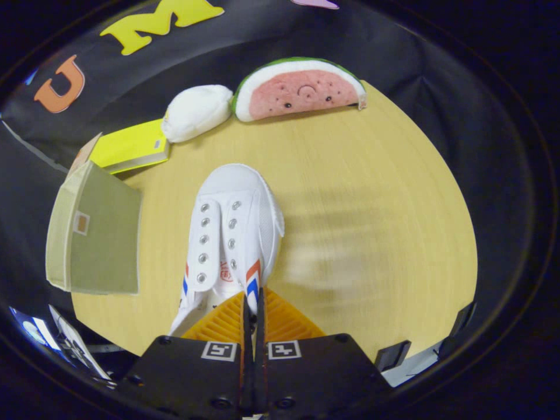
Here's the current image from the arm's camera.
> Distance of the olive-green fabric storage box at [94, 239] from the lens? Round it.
20 cm
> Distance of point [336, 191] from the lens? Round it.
29 cm
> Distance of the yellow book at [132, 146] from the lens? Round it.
35 cm
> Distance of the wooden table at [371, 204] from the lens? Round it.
27 cm
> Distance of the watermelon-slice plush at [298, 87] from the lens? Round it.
28 cm
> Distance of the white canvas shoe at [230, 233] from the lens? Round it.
15 cm
